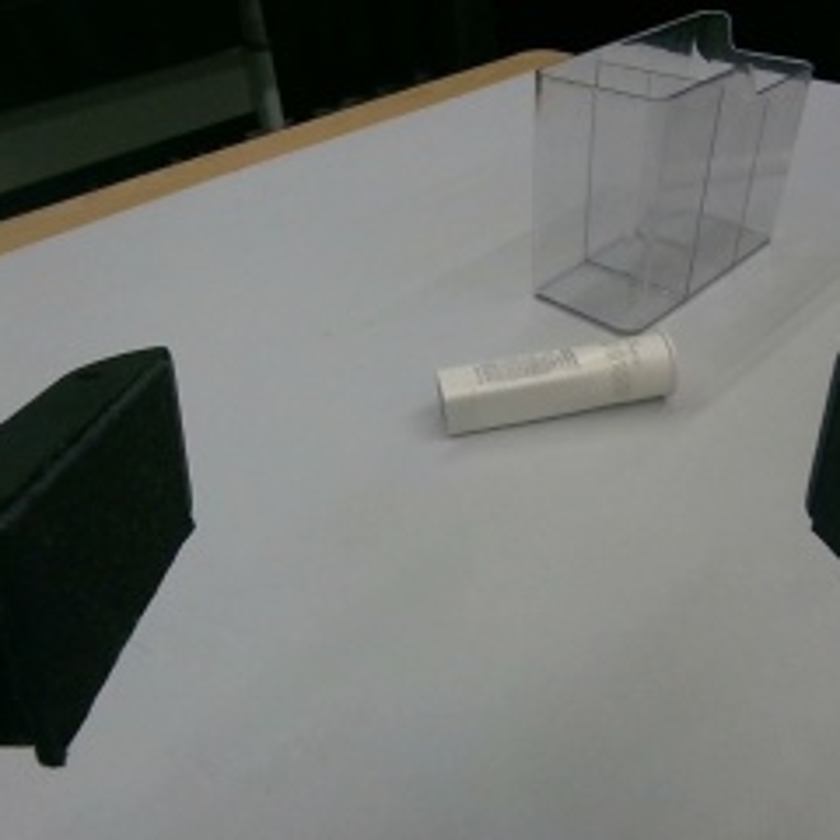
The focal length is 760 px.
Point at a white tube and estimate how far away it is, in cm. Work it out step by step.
Pixel: (554, 379)
Opposite edges: (443, 404), (674, 362)
Size in the image = √((674 - 443)² + (404 - 362)²) = 235 px
True size ≈ 8.8 cm
Distance = focal length · true size / size in the image = 760 · 8.8 / 235 = 28.5 cm
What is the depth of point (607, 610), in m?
0.225
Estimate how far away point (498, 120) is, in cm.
56.0
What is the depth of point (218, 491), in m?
0.275
